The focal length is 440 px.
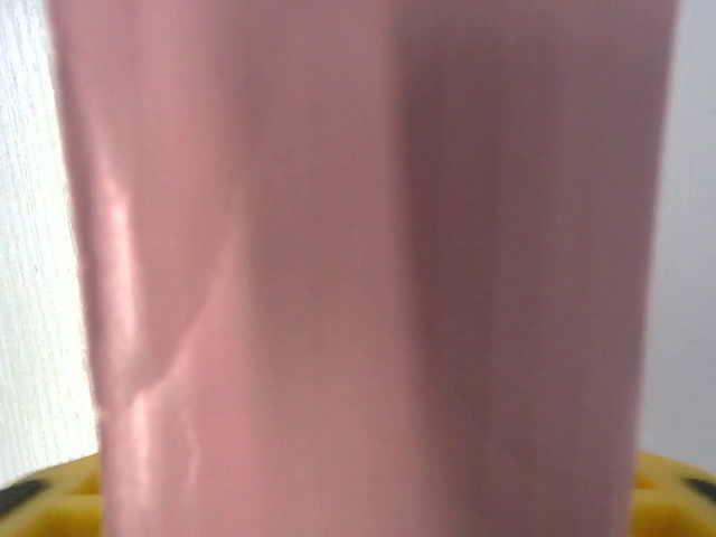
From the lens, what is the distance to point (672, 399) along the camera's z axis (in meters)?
0.145

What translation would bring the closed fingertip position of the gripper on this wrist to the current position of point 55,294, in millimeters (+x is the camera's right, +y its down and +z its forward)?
(-88, -28, 30)

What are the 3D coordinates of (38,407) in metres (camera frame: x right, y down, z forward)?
(-0.095, 0.041, 0.128)

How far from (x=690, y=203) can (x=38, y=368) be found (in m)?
0.204

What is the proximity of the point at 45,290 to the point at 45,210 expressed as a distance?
23 millimetres

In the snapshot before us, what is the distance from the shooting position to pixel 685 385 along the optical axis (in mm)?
145

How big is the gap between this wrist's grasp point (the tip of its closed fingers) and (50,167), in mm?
110

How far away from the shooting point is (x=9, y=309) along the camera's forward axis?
0.123 meters

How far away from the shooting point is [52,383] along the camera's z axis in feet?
0.417

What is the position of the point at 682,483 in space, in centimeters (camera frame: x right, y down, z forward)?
(4.6, 3.1, 6.2)

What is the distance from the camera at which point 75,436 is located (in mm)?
130

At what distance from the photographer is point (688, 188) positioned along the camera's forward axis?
0.135 meters

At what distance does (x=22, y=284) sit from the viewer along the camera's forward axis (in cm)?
12.3

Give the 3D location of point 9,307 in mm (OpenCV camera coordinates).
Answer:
(-100, 11, 123)

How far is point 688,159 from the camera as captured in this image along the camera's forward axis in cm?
13.4

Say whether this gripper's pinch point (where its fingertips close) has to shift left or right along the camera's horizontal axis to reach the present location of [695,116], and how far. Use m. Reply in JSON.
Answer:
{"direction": "right", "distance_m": 0.102}

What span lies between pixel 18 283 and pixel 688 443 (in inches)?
8.59

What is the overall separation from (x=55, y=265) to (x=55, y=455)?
58mm

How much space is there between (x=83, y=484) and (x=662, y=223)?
0.162 m

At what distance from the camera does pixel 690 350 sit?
0.143 metres
